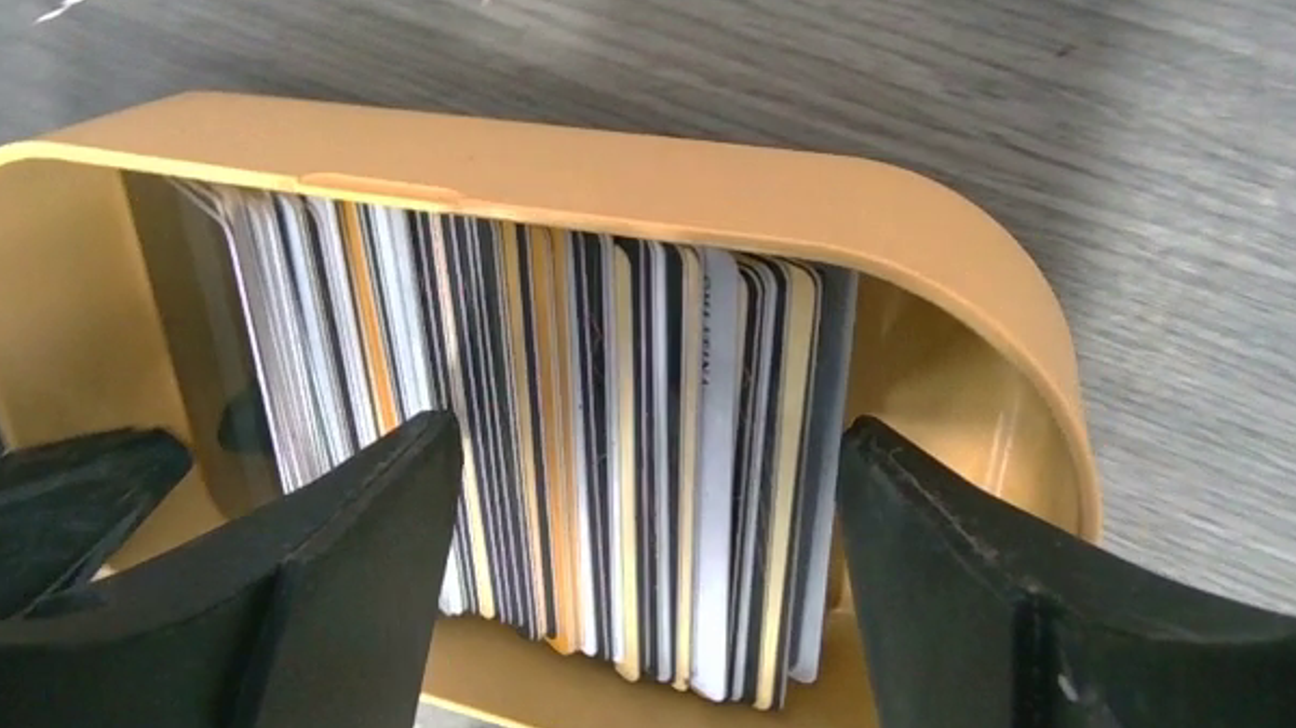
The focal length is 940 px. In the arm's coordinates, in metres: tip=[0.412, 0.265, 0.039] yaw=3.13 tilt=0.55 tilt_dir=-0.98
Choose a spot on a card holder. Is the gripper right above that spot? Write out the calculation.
Card holder: at (89, 314)
Going straight down, the gripper lands at: (642, 433)
Error right in the picture ~ -0.109 m
Error up in the picture ~ 0.007 m
Picture right, in the arm's axes = (cos(yaw), sin(yaw)) = (cos(3.13), sin(3.13)) = (-1.000, 0.012)
Picture up, in the arm's axes = (-sin(yaw), cos(yaw)) = (-0.012, -1.000)
Move = error right * picture right + error up * picture up = -0.109 * (-1.000, 0.012) + 0.007 * (-0.012, -1.000) = (0.109, -0.008) m
New position = tip + move = (0.412, 0.265) + (0.109, -0.008) = (0.521, 0.257) m
Distance to move = sqrt(0.109**2 + (-0.008)**2) = 0.109 m
Lined up (within 0.02 m)? 0.109 >= 0.02, so no
